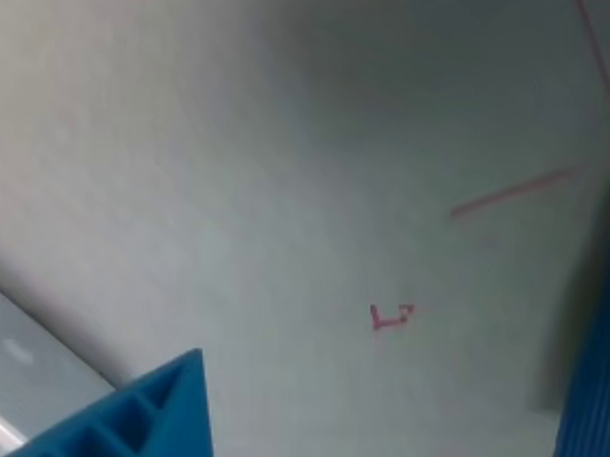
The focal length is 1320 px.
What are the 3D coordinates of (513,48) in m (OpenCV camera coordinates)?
(0.051, -0.044, 0.322)

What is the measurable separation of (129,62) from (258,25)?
0.107 feet

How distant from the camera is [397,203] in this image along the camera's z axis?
1.108ft

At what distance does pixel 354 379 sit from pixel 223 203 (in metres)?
0.059

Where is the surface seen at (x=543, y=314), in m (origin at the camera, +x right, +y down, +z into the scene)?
(0.063, 0.023, 0.345)

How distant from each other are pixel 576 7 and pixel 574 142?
34 millimetres

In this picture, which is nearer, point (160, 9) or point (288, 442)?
point (160, 9)

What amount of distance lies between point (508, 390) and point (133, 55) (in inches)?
5.13

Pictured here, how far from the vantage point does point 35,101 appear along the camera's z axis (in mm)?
336

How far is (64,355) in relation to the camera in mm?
352

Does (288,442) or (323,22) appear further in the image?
(288,442)

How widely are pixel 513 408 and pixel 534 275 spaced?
39 mm

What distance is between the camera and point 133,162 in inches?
13.37

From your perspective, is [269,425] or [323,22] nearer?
[323,22]

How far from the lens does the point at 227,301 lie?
0.350 meters

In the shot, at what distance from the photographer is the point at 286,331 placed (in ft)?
1.155

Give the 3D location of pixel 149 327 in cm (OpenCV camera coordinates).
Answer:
(-4.1, 2.6, 35.5)

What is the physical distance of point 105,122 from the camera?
33.7 centimetres

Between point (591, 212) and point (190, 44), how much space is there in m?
0.108

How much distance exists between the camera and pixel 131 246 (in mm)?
347

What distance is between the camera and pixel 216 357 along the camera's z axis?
356mm
